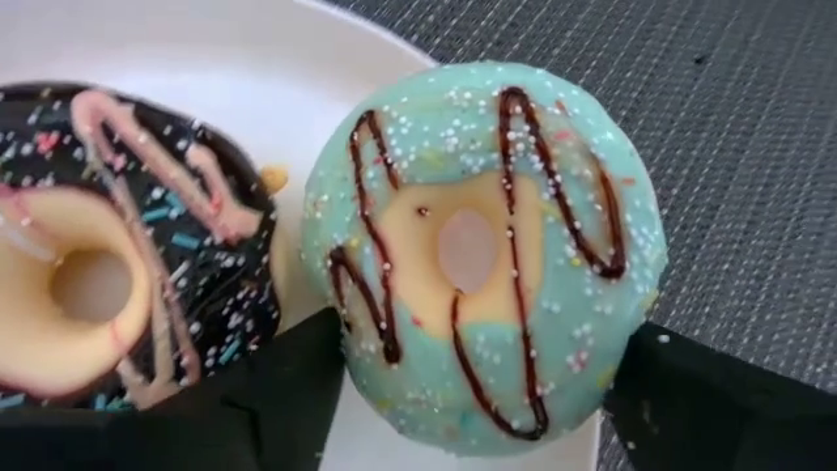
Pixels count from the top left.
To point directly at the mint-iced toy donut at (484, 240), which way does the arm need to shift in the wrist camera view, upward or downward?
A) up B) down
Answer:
A) up
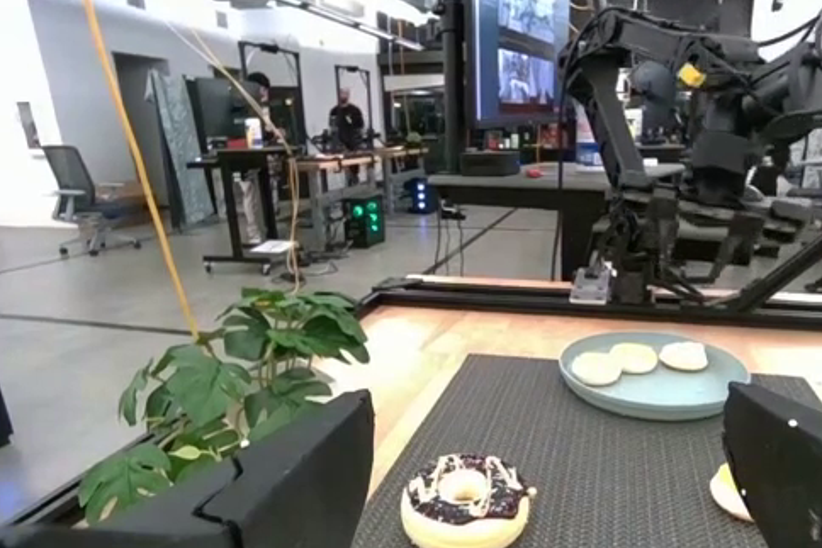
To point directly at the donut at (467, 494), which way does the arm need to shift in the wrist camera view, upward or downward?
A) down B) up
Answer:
A) down
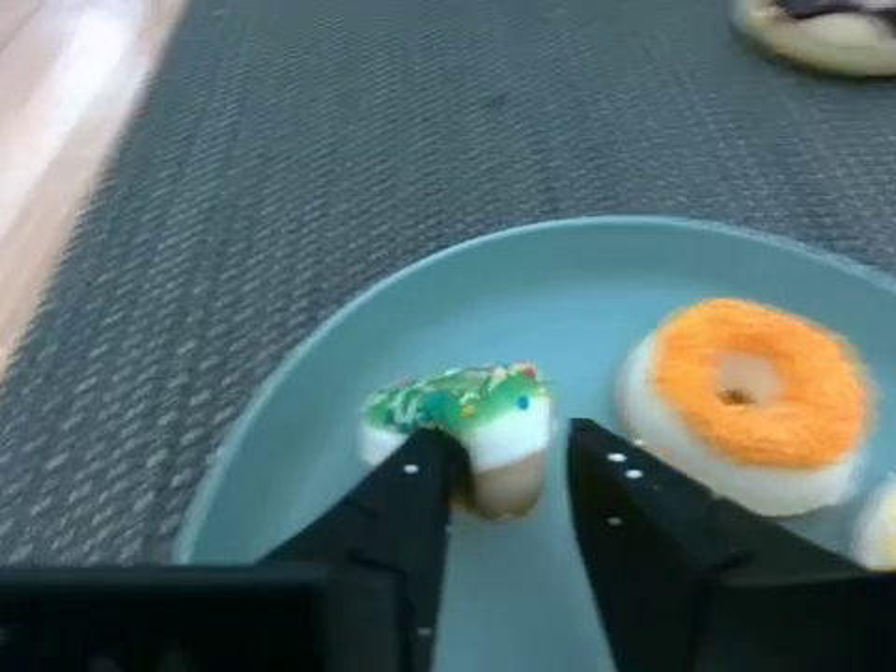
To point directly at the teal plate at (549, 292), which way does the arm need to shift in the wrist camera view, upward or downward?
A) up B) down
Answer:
A) up
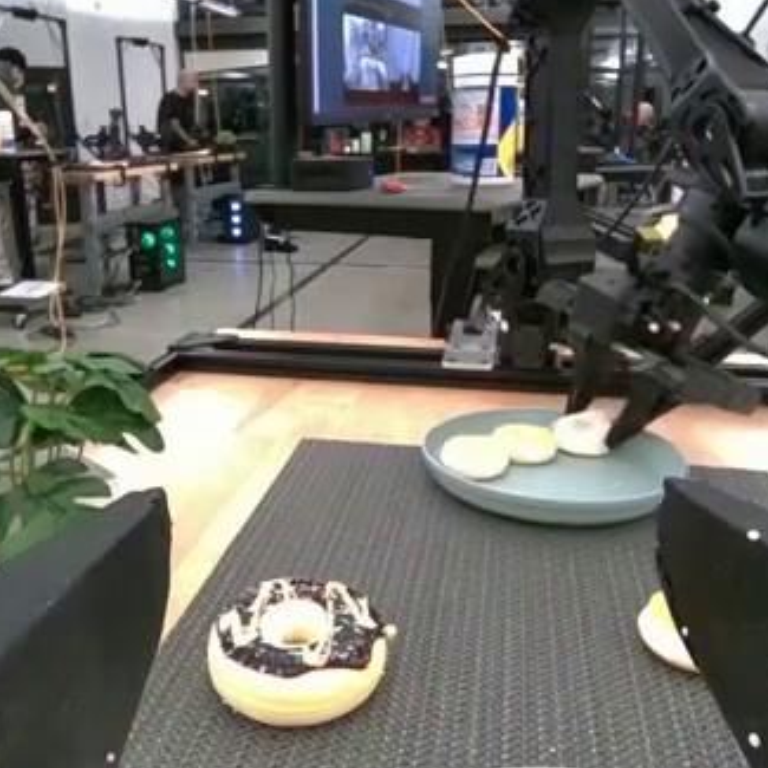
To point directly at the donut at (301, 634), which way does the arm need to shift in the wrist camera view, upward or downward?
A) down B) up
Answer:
A) down
